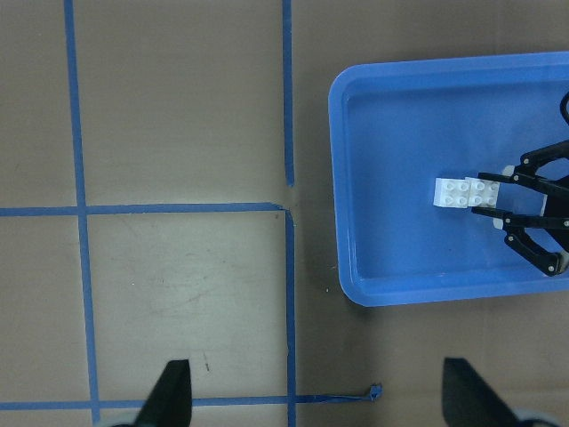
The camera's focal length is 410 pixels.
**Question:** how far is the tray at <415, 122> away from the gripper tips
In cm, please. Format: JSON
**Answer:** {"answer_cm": 38.1}

